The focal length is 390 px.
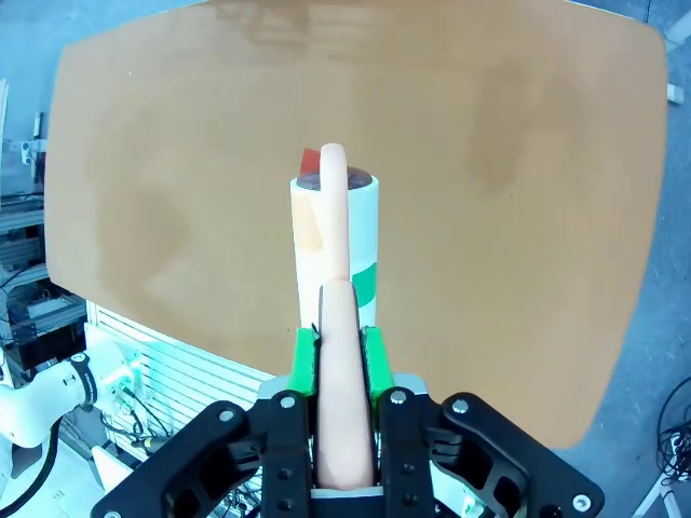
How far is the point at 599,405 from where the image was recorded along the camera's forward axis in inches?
16.88

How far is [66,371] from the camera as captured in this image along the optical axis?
69.7 centimetres

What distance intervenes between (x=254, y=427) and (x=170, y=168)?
59.9cm

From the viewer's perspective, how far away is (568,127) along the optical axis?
386 mm

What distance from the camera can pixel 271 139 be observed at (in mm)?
516

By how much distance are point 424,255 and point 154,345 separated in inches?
25.54

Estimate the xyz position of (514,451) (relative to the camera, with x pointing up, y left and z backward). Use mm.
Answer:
(-43, -39, -78)

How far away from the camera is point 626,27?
32.6cm

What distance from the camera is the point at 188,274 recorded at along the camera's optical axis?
0.61 meters

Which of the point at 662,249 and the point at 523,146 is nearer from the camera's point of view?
the point at 523,146

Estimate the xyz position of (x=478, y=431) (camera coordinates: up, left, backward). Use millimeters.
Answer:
(-40, -32, -86)

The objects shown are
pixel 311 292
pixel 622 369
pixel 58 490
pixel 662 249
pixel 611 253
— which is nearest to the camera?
pixel 311 292

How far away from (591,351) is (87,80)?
1027 mm

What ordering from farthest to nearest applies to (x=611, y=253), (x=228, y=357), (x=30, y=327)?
(x=30, y=327) > (x=228, y=357) > (x=611, y=253)

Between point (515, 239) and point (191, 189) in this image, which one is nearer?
point (515, 239)

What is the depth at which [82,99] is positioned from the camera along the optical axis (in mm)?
648

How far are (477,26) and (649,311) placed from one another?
3.643 feet

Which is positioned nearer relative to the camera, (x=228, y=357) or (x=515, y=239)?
(x=515, y=239)

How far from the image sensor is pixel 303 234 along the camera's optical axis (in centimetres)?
16.7

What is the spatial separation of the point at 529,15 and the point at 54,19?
2.99 meters

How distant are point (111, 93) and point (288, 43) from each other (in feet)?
1.32

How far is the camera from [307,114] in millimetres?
493

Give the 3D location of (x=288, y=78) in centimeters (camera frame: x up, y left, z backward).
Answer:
(26.0, 8.0, -49.1)
